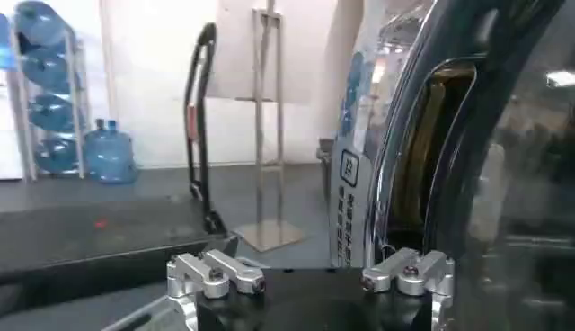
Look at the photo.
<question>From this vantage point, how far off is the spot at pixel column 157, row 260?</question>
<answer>Its depth is about 0.942 m.</answer>
